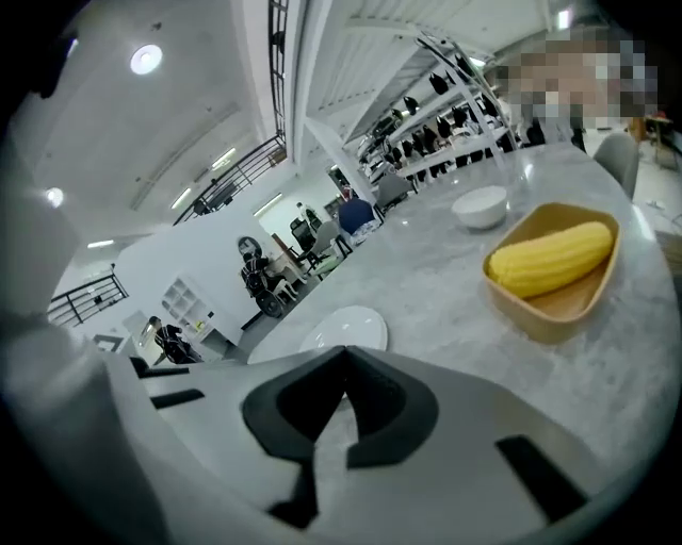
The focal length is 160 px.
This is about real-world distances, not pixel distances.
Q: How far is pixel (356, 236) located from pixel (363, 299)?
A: Approximately 1.52 metres.
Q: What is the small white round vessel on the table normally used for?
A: Holding food or liquid.
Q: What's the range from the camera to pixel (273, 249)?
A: Approximately 2.94 metres.
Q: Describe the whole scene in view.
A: A gripper with dark jaw tips reaches over a pale marbled table holding a white plate, a white bowl and a tan container with a yellow corn cob in it. Behind the table is a bright, white-walled indoor space with chairs, shelves, dark railings and ceiling lights. Part of the upper right is pixelated.
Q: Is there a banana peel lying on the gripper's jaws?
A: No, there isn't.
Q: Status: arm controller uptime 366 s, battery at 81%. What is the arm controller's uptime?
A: The arm controller's uptime is 366 s.
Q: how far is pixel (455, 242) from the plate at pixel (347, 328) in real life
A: Approximately 0.25 metres.
